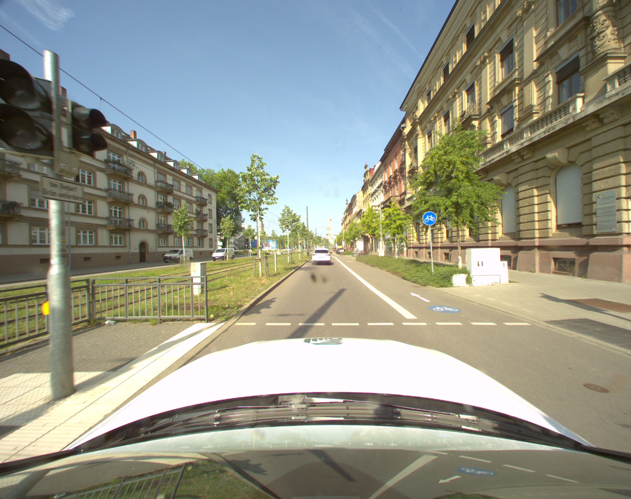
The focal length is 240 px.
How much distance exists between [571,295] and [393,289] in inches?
195

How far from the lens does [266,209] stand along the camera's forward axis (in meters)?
12.5

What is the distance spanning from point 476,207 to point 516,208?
5.78 meters

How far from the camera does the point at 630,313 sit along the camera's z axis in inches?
198

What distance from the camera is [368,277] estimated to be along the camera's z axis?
12.5 m

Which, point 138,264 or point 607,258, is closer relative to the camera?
point 607,258

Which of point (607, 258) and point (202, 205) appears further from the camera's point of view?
point (202, 205)

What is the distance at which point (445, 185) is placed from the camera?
11.1m

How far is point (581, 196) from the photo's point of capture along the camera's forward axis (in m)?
9.73

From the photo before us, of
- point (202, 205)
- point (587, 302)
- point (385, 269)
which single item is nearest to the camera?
point (587, 302)

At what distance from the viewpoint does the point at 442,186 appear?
37.3ft

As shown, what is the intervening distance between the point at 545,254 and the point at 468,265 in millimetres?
4887

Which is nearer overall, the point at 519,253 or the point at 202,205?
the point at 519,253

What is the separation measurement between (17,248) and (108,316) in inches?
974

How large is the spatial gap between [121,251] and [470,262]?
36.1 m

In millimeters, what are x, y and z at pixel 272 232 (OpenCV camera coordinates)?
(-12349, -3953, 61740)

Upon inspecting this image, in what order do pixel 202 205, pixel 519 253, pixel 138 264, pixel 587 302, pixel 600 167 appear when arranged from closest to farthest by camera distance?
pixel 587 302 → pixel 600 167 → pixel 519 253 → pixel 138 264 → pixel 202 205

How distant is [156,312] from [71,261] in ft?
88.7

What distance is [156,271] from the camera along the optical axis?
18.1 metres

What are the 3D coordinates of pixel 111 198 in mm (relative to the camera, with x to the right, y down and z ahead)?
(-23811, -5569, 26917)

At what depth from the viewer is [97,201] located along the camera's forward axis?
26.0 metres

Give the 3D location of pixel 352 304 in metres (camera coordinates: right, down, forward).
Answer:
(0.90, 1.51, 6.44)

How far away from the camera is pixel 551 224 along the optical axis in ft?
36.6
